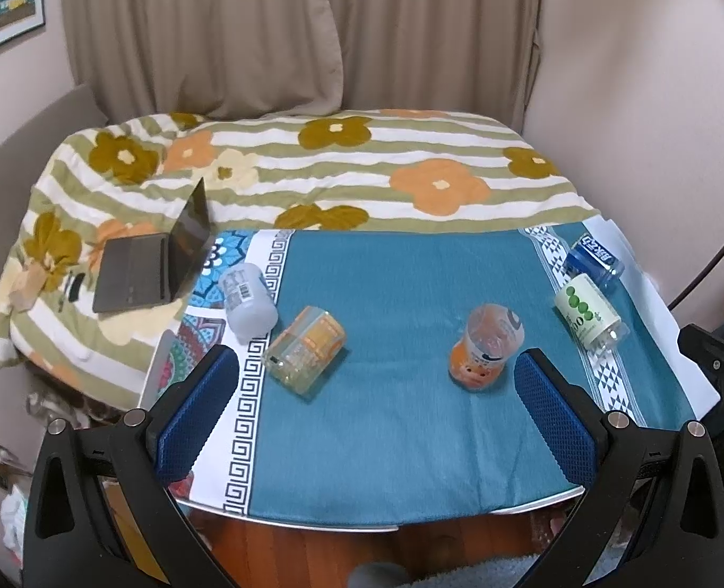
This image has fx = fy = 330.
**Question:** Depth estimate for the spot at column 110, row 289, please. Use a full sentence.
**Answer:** Looking through the camera, the spot at column 110, row 289 is about 62.1 cm away.

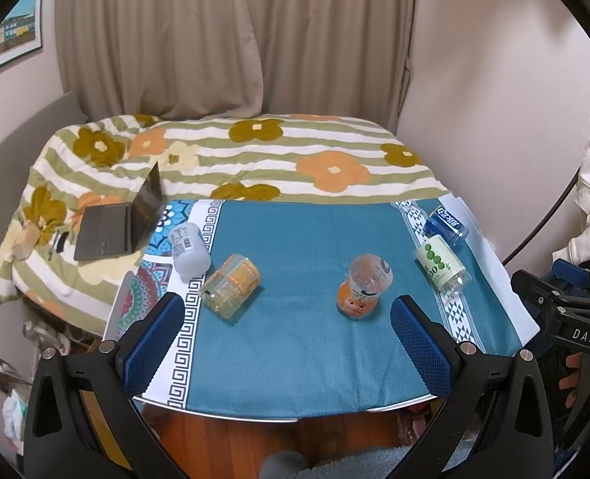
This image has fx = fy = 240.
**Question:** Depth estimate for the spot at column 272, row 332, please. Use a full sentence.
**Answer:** Looking through the camera, the spot at column 272, row 332 is about 33.0 cm away.

